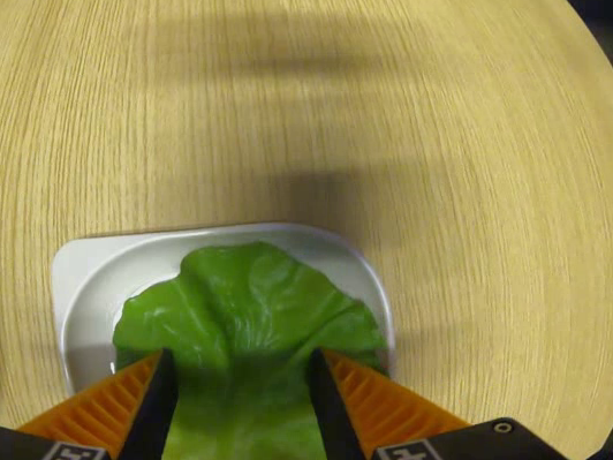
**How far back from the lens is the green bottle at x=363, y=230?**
no green bottle in view

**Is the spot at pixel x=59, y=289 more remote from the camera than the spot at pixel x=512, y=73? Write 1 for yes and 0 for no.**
0

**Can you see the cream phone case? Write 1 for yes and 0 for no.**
0

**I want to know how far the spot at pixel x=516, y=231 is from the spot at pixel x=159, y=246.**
7.2 inches

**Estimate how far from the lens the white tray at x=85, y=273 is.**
5.8 inches

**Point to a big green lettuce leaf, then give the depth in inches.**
x=241, y=319, 5.7 inches

